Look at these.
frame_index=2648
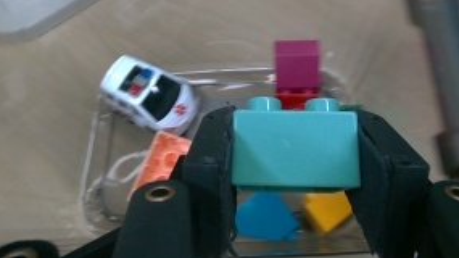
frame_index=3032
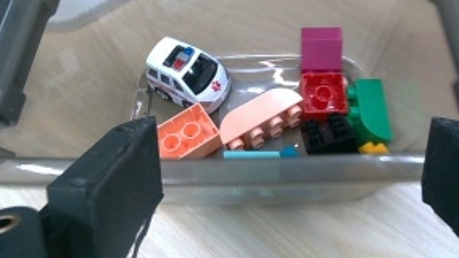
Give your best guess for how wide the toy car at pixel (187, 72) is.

1.8 inches

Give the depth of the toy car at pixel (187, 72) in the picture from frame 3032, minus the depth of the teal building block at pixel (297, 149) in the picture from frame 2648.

6.7 inches

